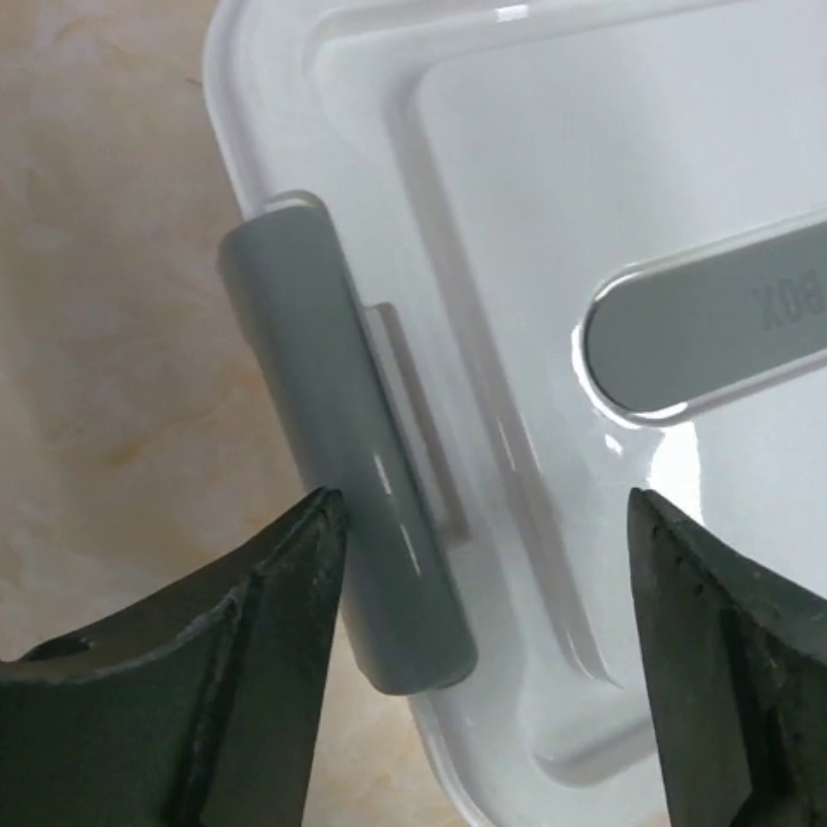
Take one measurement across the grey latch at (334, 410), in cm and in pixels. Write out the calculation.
Physical size ≈ 10.2 cm
Endpoints: (265, 214), (432, 688)
Size in pixels = √((432 - 265)² + (688 - 214)²) = 503 px
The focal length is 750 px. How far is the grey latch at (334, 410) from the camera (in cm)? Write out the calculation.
Depth = focal length · physical size / size in pixels = 750 · 10.2 / 503 = 15.2 cm
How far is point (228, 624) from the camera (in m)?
0.08
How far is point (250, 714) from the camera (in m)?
0.09
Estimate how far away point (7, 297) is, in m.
0.27
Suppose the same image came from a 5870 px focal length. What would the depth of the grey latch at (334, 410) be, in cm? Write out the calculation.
Depth = focal length · physical size / size in pixels = 5870 · 10.2 / 503 = 119.0 cm
